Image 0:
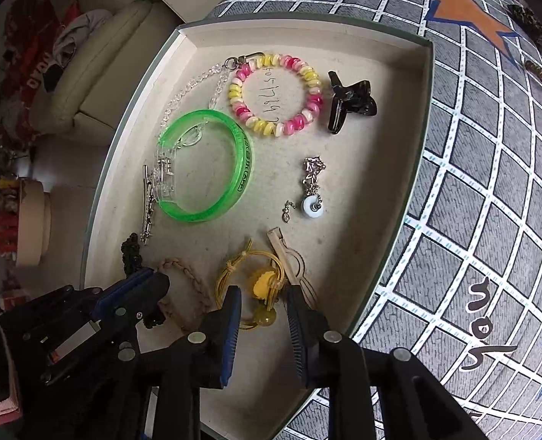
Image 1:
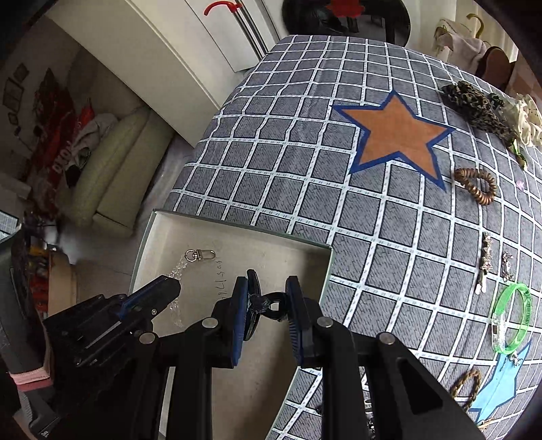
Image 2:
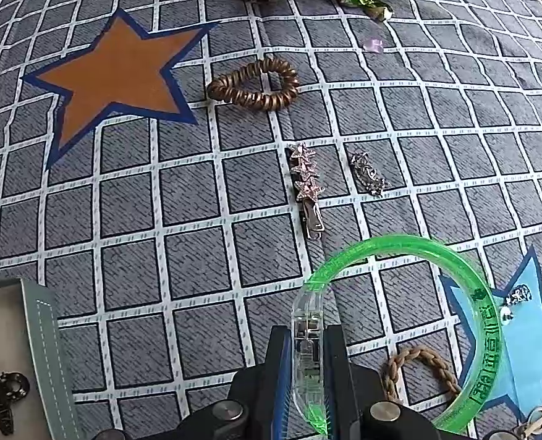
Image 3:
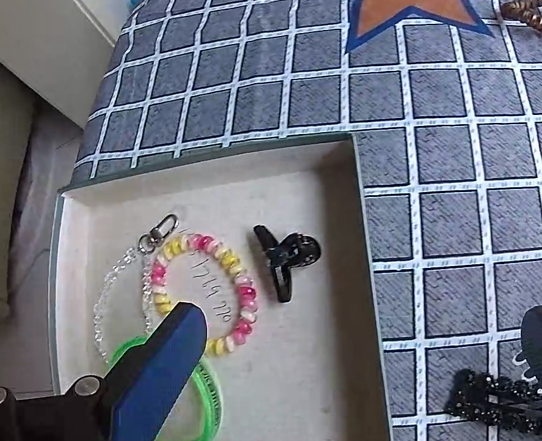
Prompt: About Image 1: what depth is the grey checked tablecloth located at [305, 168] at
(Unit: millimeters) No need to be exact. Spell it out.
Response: Two hundred ten millimetres

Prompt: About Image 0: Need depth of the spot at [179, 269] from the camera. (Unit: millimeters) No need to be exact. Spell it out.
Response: One hundred fifty-nine millimetres

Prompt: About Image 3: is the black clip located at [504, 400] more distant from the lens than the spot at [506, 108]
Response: No

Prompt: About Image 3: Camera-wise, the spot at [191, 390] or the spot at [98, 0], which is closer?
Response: The spot at [191, 390]

